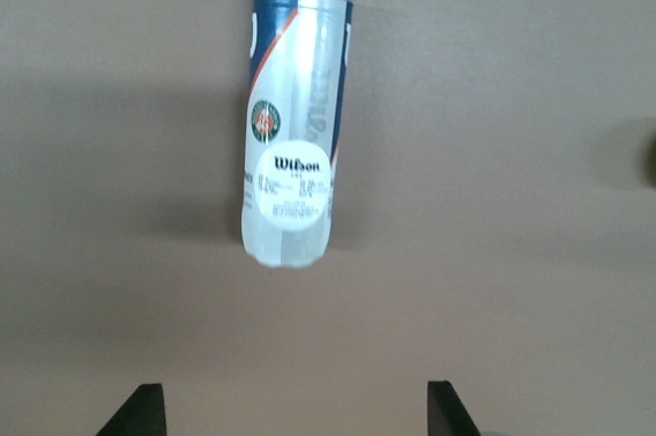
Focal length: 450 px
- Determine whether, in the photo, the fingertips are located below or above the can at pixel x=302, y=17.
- Below.
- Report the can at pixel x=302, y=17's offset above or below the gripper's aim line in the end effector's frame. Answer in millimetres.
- Up by 183 mm.
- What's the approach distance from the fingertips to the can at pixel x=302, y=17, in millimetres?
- About 157 mm.
